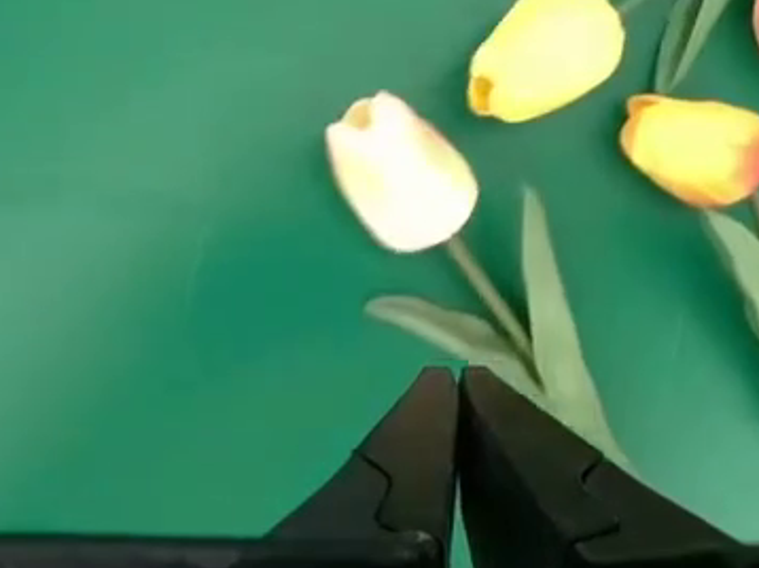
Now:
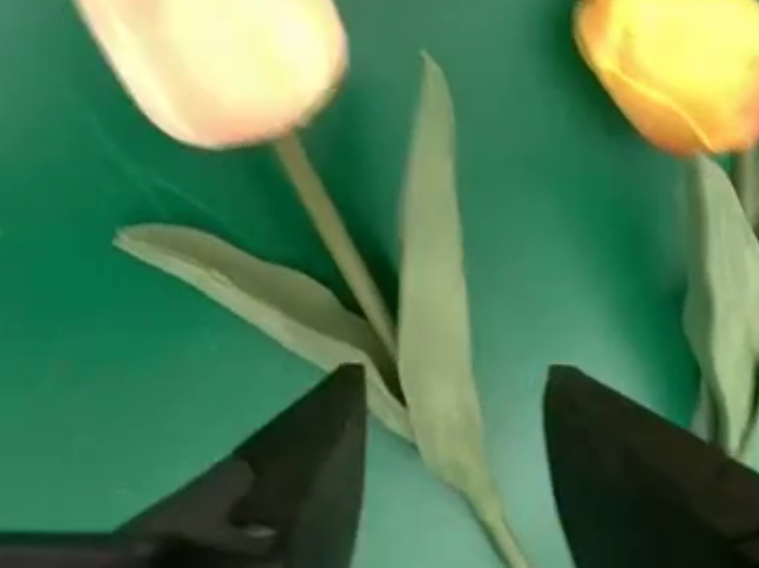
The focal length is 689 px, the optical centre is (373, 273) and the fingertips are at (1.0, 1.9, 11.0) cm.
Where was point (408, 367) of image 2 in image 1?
[542, 366]
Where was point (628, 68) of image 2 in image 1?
[656, 163]
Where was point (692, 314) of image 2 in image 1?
[749, 313]
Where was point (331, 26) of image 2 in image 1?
[467, 183]
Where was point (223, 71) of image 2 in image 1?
[416, 214]
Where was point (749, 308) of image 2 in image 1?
out of view
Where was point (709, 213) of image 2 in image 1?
[728, 245]
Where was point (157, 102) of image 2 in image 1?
[382, 236]
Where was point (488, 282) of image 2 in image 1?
[596, 309]
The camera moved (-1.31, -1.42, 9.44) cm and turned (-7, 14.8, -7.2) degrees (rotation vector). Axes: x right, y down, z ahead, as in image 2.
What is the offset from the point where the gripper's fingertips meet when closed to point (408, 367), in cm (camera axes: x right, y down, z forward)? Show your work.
Same point in image 1: (542, 366)
Lens distortion: small
Corrected for the turn = (542, 366) rotated by (7, -14.8, 7.2) degrees = (353, 288)
Parallax in y = 288 - 367 = -79 px
Pixels from centre = 288 - 273 = 15 px
Depth = (focal length * move down - pixels from centre * move ahead) / parallax = (689 * (-1.42) - 15 * 9.44) / (-79) = (-978.38 - 141.6) / (-79) = -1119.98 / (-79) = 14.2 cm
Right of the camera = (x - centre x) * depth / focal length = (408 - 373) * 14.2 / 689 = 0.7 cm
Down from the camera = (y - centre y) * depth / focal length = (367 - 273) * 14.2 / 689 = 1.9 cm
Offset = (right, down, depth) - fingertips = (0.7, 1.9, 14.2) - (1.0, 1.9, 11.0) = (-0.3, 0.0, 3.2) cm
Would closing now pinch that exact spot? no
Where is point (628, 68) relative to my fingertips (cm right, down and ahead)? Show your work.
Same point in image 1: (656, 163)
Lens distortion: small
Corrected for the turn = (656, 163) rotated by (7, -14.8, 7.2) degrees = (484, 110)
Parallax in x = 484 - 628 = -144 px
Pixels from centre = 484 - 373 = 111 px
Depth = (focal length * move right - pixels from centre * move ahead) / parallax = (689 * (-1.31) - 111 * 9.44) / (-144) = (-902.59 - 1047.84) / (-144) = -1950.43 / (-144) = 13.5 cm
Right of the camera = (x - centre x) * depth / focal length = (628 - 373) * 13.5 / 689 = 5.0 cm
Down from the camera = (y - centre y) * depth / focal length = (68 - 273) * 13.5 / 689 = -4.0 cm
Offset = (right, down, depth) - fingertips = (5.0, -4.0, 13.5) - (1.0, 1.9, 11.0) = (4.0, -5.9, 2.5) cm
Would closing now pinch that exact spot? no
